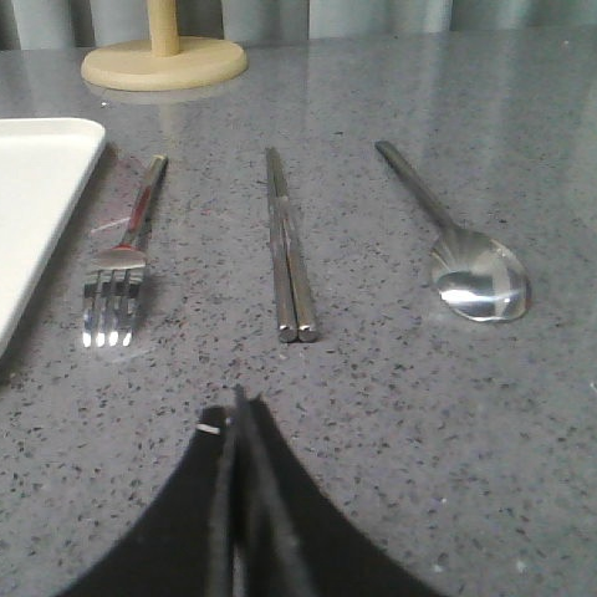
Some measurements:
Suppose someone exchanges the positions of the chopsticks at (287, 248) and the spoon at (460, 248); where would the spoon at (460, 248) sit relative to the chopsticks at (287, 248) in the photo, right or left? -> left
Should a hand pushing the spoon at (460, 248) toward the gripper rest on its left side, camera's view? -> no
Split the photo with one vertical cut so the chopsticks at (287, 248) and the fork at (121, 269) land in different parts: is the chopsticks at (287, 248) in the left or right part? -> right
